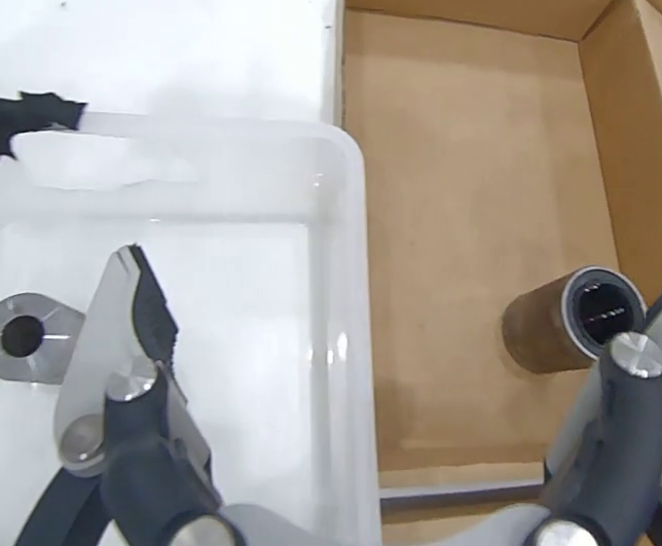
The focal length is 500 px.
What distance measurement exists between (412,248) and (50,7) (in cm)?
28.9

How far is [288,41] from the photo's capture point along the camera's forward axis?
34.4 centimetres

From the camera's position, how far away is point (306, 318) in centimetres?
29.9

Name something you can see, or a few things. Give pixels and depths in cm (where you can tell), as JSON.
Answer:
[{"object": "clear plastic bin", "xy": [364, 334]}, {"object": "dark cylindrical sleeve", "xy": [573, 319], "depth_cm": 23.9}]

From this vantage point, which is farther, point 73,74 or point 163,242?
point 73,74

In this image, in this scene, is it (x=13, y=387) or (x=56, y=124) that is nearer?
(x=56, y=124)

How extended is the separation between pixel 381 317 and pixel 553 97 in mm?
222

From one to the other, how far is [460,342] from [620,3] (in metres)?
0.281

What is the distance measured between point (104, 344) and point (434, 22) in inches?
13.73

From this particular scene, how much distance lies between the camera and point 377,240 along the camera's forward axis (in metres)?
0.312

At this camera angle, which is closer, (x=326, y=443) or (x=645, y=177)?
(x=326, y=443)

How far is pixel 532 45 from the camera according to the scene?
36.2 cm

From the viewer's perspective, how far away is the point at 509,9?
1.118 ft

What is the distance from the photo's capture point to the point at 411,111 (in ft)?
1.104

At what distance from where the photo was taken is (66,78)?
323 mm

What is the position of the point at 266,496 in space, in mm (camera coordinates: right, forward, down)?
(-35, 277, 117)

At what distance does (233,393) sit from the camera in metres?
0.287

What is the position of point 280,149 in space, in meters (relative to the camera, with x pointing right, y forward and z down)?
(-0.026, 0.234, -0.058)
